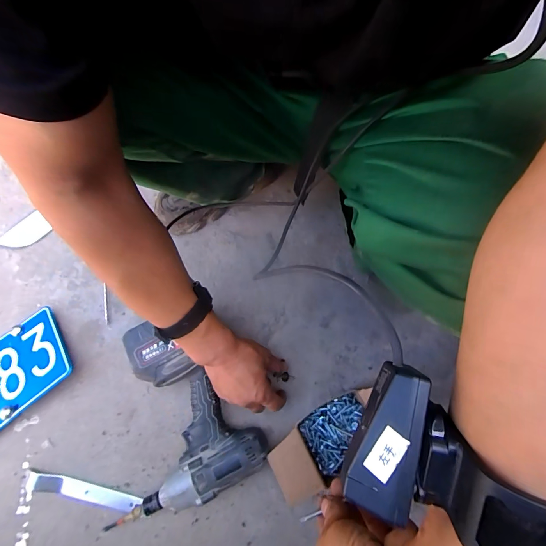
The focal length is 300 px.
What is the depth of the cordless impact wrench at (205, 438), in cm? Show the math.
Edges: (146, 323), (146, 516)
Physical span across the view: about 27.8 cm
Apparent span = 516 - 323 = 193 px
Distance = focal length * physical span / apparent span = 300 * 27.8 / 193 = 43.2 cm
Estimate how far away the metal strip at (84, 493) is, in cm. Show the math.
Edges: (27, 479), (141, 504)
Physical span across the view: about 16.9 cm
Apparent span = sqrt((141 - 27)^2 + (504 - 479)^2) = 117 px
Distance = focal length * physical span / apparent span = 300 * 16.9 / 117 = 43.3 cm
